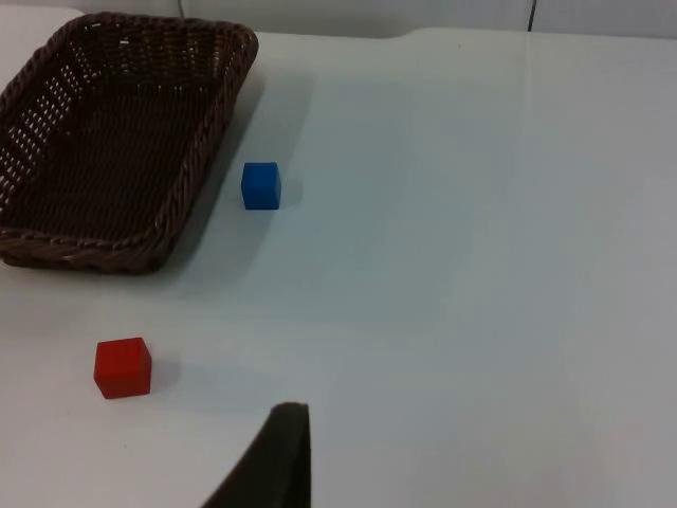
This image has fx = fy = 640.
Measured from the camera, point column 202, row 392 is 44 cm away.
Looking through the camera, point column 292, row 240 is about 52 cm away.
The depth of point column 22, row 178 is 55 cm.
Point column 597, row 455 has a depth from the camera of 40 cm.
